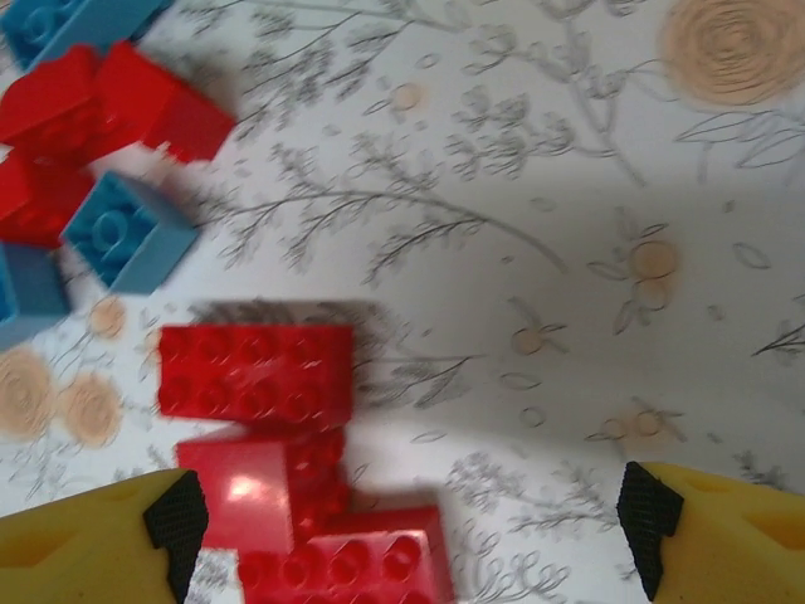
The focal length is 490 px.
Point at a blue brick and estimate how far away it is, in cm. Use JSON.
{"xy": [130, 232], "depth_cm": 17.0}
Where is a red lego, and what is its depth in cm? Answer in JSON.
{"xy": [253, 374], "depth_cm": 15.3}
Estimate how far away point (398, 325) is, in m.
0.161
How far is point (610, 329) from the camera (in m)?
0.142
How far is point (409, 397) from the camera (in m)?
0.159
